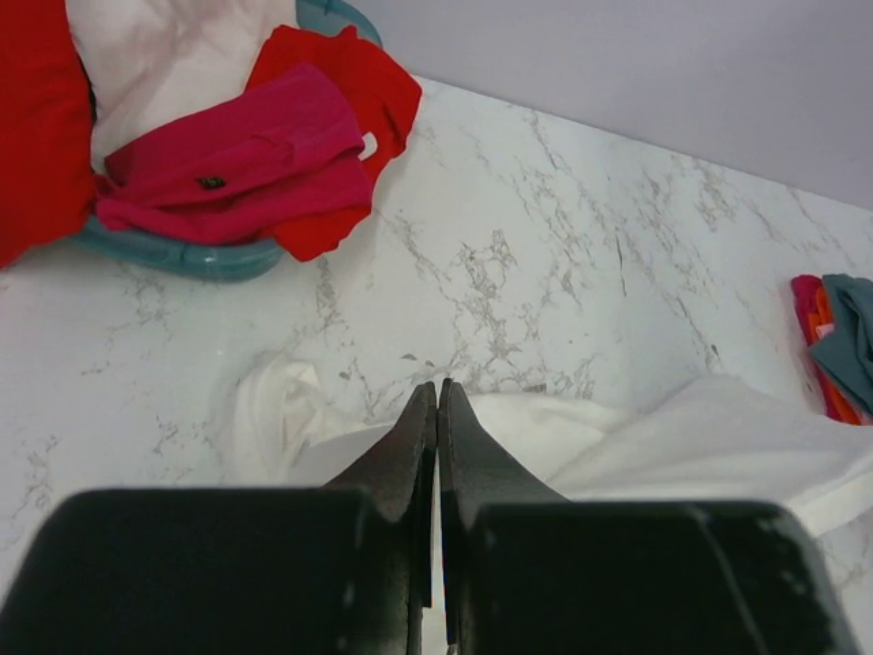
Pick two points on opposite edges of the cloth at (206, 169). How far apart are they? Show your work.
Physical span ~ 19.6 cm
Edge pixels: (99, 200), (356, 128)
Span in pixels = sqrt((356 - 99)**2 + (200 - 128)**2) = 267 px
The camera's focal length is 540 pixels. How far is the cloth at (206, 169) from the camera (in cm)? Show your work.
Depth = focal length * physical span / span in pixels = 540 * 19.6 / 267 = 39.6 cm
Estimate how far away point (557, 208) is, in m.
0.637
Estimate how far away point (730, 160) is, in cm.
76.8
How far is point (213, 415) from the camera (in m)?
0.423
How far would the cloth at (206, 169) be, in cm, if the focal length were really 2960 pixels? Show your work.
Depth = focal length * physical span / span in pixels = 2960 * 19.6 / 267 = 217.3 cm
